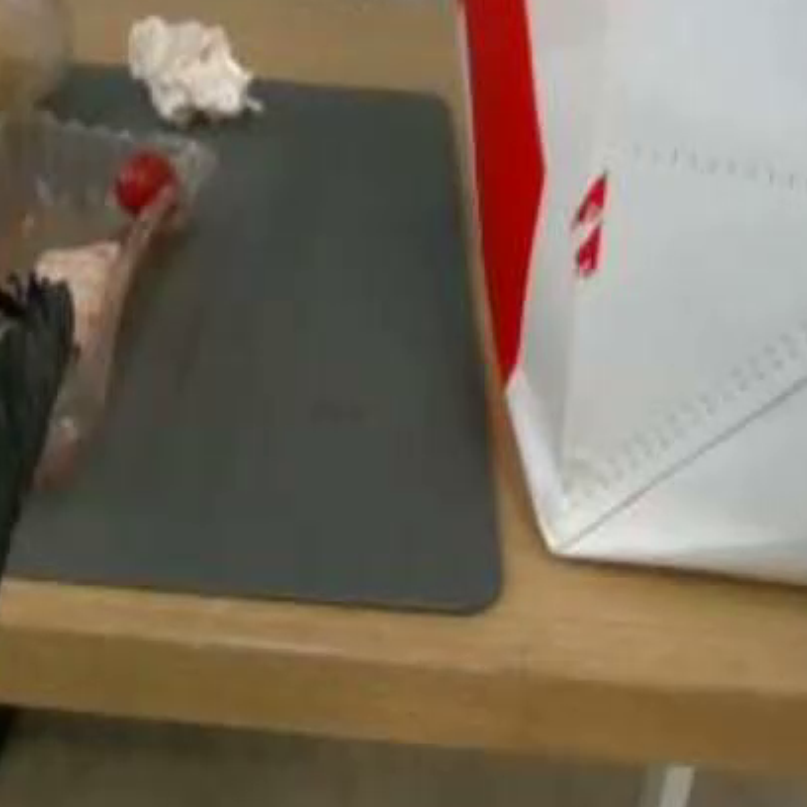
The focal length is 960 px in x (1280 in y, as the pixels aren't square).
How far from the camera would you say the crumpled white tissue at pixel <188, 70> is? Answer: That's 55.6 centimeters.
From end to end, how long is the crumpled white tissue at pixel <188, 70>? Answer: About 6.8 centimeters, I think.
